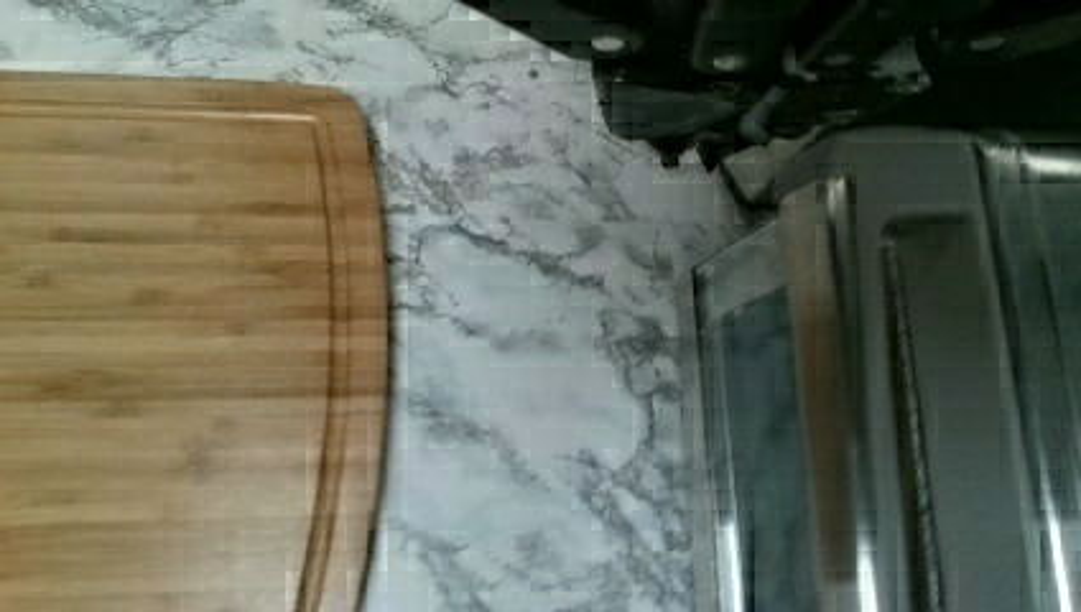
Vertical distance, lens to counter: 39.4 cm
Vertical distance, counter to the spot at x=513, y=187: 0.0 cm
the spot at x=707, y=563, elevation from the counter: 4.4 cm
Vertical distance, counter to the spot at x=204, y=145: 1.8 cm
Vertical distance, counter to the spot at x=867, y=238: 21.9 cm
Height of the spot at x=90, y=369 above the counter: 1.7 cm
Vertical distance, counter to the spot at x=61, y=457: 1.6 cm
